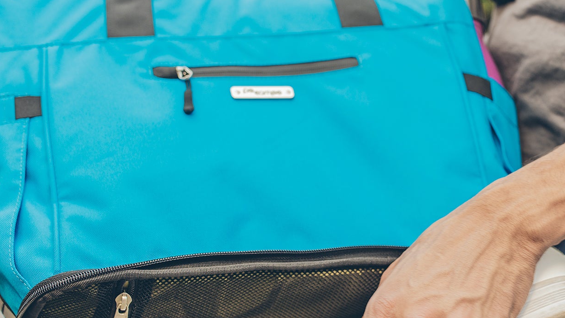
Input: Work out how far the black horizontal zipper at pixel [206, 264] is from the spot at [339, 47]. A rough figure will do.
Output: 9 inches
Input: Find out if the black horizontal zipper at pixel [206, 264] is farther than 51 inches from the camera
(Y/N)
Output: N
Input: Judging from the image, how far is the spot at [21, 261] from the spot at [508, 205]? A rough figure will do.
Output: 14 inches
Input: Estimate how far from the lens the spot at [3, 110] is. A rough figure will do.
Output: 31 inches
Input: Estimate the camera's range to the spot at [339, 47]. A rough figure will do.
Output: 35 inches
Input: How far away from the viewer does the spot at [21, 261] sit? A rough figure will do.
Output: 30 inches
